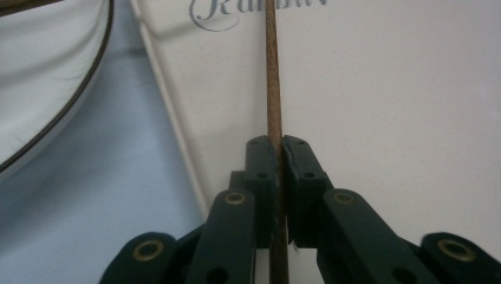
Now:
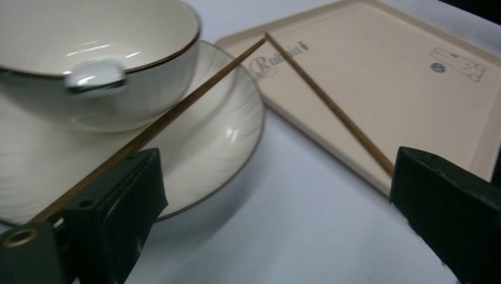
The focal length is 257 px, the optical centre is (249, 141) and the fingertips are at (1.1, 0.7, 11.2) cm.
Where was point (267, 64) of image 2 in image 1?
[229, 7]
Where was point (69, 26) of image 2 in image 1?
out of view
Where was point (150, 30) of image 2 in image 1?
out of view
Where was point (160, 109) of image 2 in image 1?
out of view
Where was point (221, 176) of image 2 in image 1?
out of view
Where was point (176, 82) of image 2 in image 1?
out of view
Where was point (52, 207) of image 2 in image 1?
out of view
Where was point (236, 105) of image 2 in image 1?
[76, 72]
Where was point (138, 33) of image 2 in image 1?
out of view
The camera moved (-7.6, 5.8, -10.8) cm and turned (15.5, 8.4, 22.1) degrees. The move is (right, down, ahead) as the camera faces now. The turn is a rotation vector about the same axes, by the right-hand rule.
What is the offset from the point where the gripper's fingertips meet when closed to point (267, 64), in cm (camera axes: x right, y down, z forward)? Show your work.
In image 1: (229, 7)
Lens distortion: small
With the camera's turn undone = (229, 7) rotated by (-15.5, -8.4, -22.1) degrees = (161, 105)
Parallax in x = 161 − 267 = -106 px
Pixels from centre = 161 − 249 = -88 px
Depth = (focal length × move right − pixels from centre × move ahead) / parallax = (257 × (-7.6) − (-88) × (-10.8)) / (-106) = (-1953.2 − 950.4) / (-106) = -2903.6 / (-106) = 27.4 cm
Right of the camera = (x − centre x) × depth / focal length = (267 − 249) × 27.4 / 257 = 1.9 cm
Down from the camera = (y − centre y) × depth / focal length = (64 − 141) × 27.4 / 257 = -8.2 cm
Offset = (right, down, depth) − fingertips = (1.9, -8.2, 27.4) − (1.1, 0.7, 11.2) = (0.8, -8.9, 16.2) cm
Between the fingers? no
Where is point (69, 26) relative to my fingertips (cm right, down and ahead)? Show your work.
In image 1: out of view, so can't triangulate
Depth by eye ≈ 16.8 cm
Right of the camera ≈ -11.9 cm
Down from the camera ≈ -7.6 cm
Offset = (right, down, depth) − fingertips = (-11.9, -7.6, 16.8) − (1.1, 0.7, 11.2) = (-13.0, -8.3, 5.6) cm
Between the fingers? no
